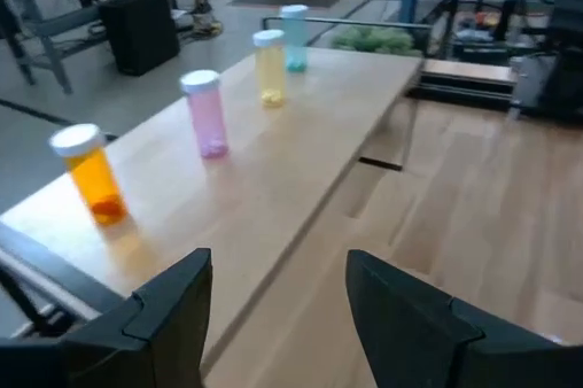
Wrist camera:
Q1. Consider the pink bottle at [200, 80]. Is the orange medicine bottle at [78, 141] to its right or its left in the image?
A1. left

Q2. In this wrist-camera image, is the orange medicine bottle at [78, 141] farther from the camera than the yellow bottle at [266, 38] or closer to it?
A2. closer

Q3. Which way must the orange medicine bottle at [78, 141] move to reach the yellow bottle at [266, 38], left or right?
A3. right

Q4. For grasp planning: is the width of the yellow bottle at [266, 38] more than 60 mm?
A4. no

Q5. The orange medicine bottle at [78, 141] doesn't move. Which direction in the frame, up or down, does the pink bottle at [200, 80] have to travel to reach it?
A5. down

Q6. At a 34 mm opening, is the pink bottle at [200, 80] narrow enough for the gripper fingers?
A6. yes

